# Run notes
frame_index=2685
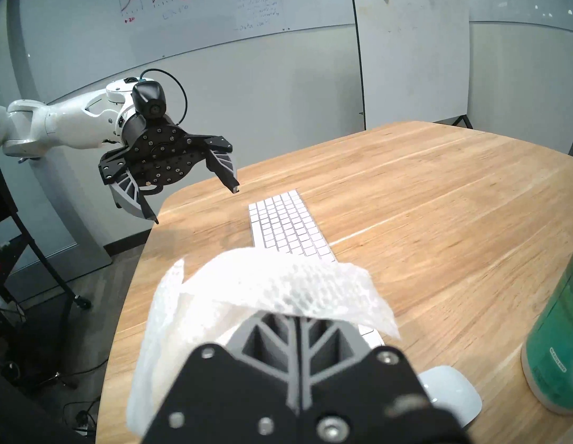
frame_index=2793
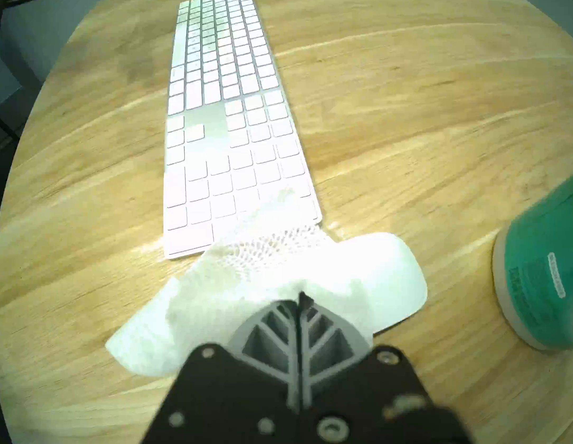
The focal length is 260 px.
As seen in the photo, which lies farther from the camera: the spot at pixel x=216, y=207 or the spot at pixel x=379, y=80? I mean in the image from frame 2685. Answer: The spot at pixel x=379, y=80.
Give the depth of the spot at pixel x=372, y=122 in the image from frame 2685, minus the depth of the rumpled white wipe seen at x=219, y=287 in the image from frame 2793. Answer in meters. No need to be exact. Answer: 1.9 m.
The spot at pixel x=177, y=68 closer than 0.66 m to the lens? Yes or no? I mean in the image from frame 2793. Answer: Yes.
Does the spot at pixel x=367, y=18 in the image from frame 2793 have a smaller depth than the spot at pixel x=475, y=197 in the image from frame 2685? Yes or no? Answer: Yes.
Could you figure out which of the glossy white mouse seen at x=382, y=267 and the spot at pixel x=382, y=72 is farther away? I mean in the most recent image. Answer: The spot at pixel x=382, y=72.
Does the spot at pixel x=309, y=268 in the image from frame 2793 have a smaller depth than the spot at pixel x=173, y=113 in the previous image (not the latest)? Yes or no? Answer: Yes.
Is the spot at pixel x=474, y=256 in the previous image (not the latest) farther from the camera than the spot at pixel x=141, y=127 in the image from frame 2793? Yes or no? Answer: Yes.
